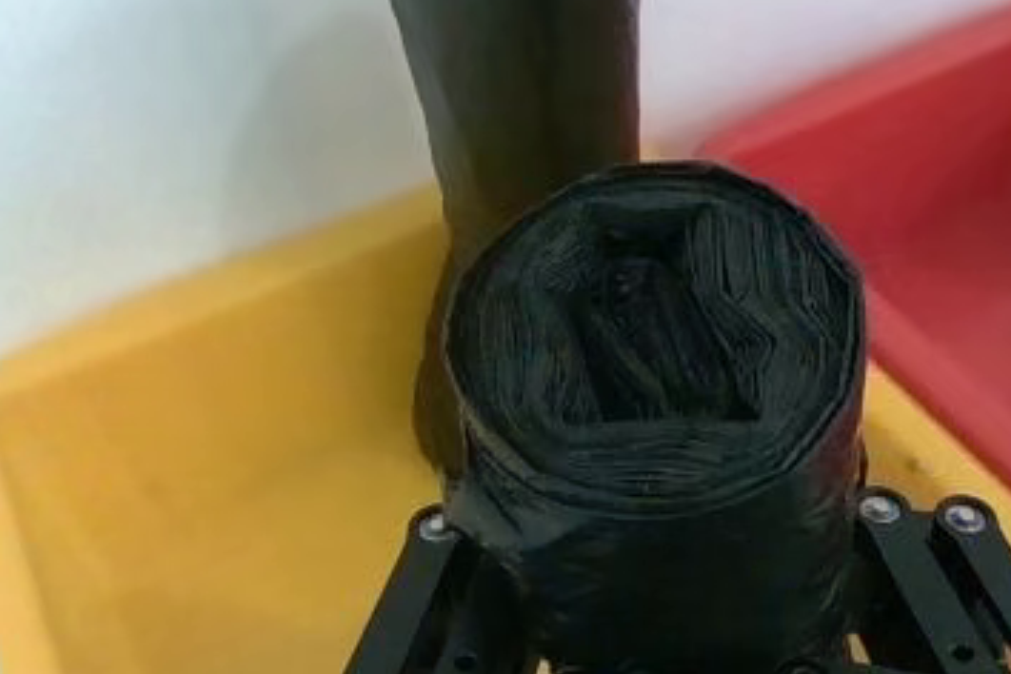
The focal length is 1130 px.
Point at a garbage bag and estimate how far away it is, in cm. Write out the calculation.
Pixel: (655, 341)
Edges: (655, 164), (655, 664)
Span in pixels = 664 - 164 = 500 px
Actual span ≈ 5.5 cm
Depth = focal length · actual span / span in pixels = 1130 · 5.5 / 500 = 12.4 cm
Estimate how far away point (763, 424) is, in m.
0.109
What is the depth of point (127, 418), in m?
0.264
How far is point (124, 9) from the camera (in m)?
0.223
